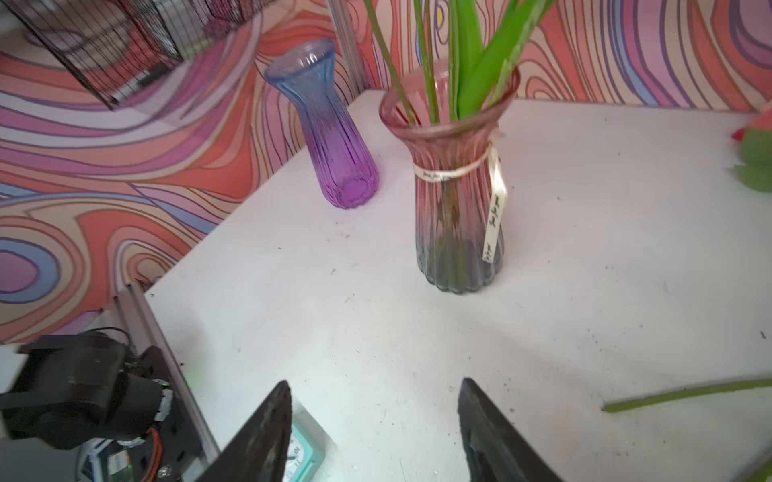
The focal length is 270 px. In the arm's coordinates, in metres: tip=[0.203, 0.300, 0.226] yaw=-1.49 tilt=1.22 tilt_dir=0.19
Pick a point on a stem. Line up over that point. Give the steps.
Stem: at (615, 407)
Spot straight below the gripper: (437, 459)
Gap right in the picture ≈ 0.156 m
Gap up in the picture ≈ 0.028 m
Picture right, in the arm's axes = (cos(yaw), sin(yaw)) = (cos(-1.49), sin(-1.49)) = (0.081, -0.997)
Picture up, in the arm's axes = (-sin(yaw), cos(yaw)) = (0.997, 0.081)
Move = gap right · picture right + gap up · picture up = 0.156 · (0.081, -0.997) + 0.028 · (0.997, 0.081) = (0.041, -0.153) m
New position = tip + move = (0.203, 0.300) + (0.041, -0.153) = (0.244, 0.147) m
Distance to move = √(0.041² + (-0.153)²) = 0.158 m
Lined up before the move (within 0.02 m)? 0.158 ≥ 0.02, so no
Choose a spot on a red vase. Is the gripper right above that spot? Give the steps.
Red vase: at (446, 146)
Spot straight below the gripper: (437, 459)
Gap right in the picture ≈ 0.056 m
Gap up in the picture ≈ 0.148 m
Picture right, in the arm's axes = (cos(yaw), sin(yaw)) = (cos(-1.49), sin(-1.49)) = (0.081, -0.997)
Picture up, in the arm's axes = (-sin(yaw), cos(yaw)) = (0.997, 0.081)
Move = gap right · picture right + gap up · picture up = 0.056 · (0.081, -0.997) + 0.148 · (0.997, 0.081) = (0.152, -0.044) m
New position = tip + move = (0.203, 0.300) + (0.152, -0.044) = (0.355, 0.256) m
Distance to move = √(0.152² + (-0.044)²) = 0.158 m
Lined up (within 0.02 m)? 0.158 ≥ 0.02, so no
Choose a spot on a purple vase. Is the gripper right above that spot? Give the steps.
Purple vase: at (301, 72)
Spot straight below the gripper: (437, 459)
Gap right in the picture ≈ -0.076 m
Gap up in the picture ≈ 0.329 m
Picture right, in the arm's axes = (cos(yaw), sin(yaw)) = (cos(-1.49), sin(-1.49)) = (0.081, -0.997)
Picture up, in the arm's axes = (-sin(yaw), cos(yaw)) = (0.997, 0.081)
Move = gap right · picture right + gap up · picture up = -0.076 · (0.081, -0.997) + 0.329 · (0.997, 0.081) = (0.322, 0.102) m
New position = tip + move = (0.203, 0.300) + (0.322, 0.102) = (0.525, 0.402) m
Distance to move = √(0.322² + 0.102²) = 0.338 m
Lined up (within 0.02 m)? 0.338 ≥ 0.02, so no
